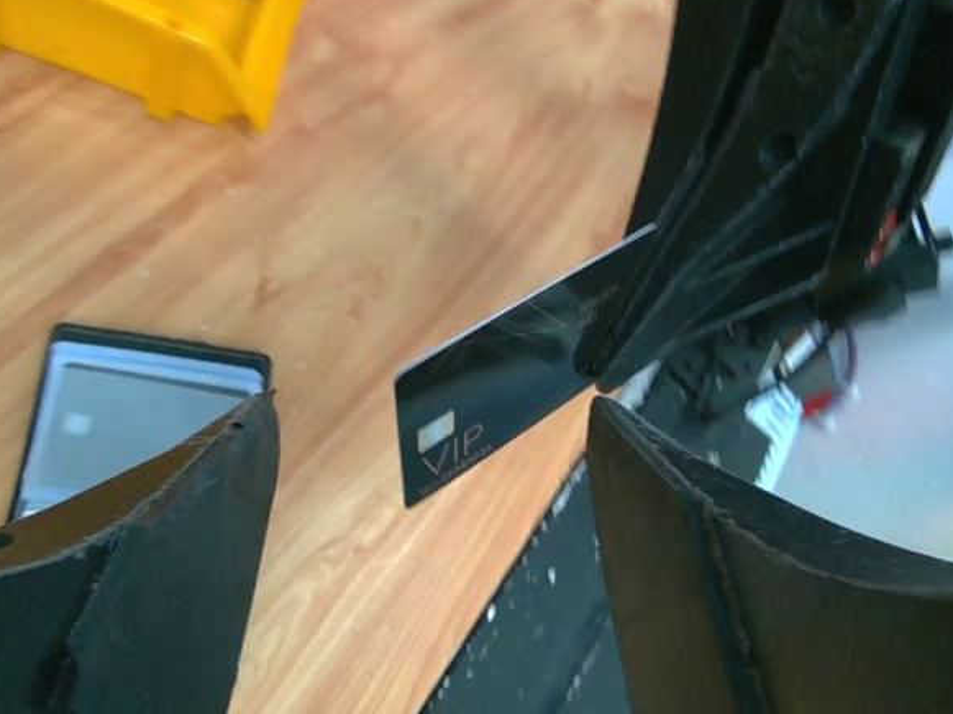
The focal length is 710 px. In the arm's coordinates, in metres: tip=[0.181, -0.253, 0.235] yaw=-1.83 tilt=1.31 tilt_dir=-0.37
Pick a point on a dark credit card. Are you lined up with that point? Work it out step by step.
Dark credit card: at (499, 378)
Where the gripper would land if it went straight down: (401, 429)
Error right in the picture ≈ 0.027 m
Error up in the picture ≈ 0.016 m
Picture right, in the arm's axes = (cos(yaw), sin(yaw)) = (cos(-1.83), sin(-1.83)) = (-0.256, -0.967)
Picture up, in the arm's axes = (-sin(yaw), cos(yaw)) = (0.967, -0.256)
Move = error right · picture right + error up · picture up = 0.027 · (-0.256, -0.967) + 0.016 · (0.967, -0.256) = (0.009, -0.030) m
Goal = tip + move = (0.181, -0.253) + (0.009, -0.030) = (0.190, -0.283) m
Distance to move = √(0.009² + (-0.030)²) = 0.031 m
Lined up (within 0.02 m)? 0.031 ≥ 0.02, so no
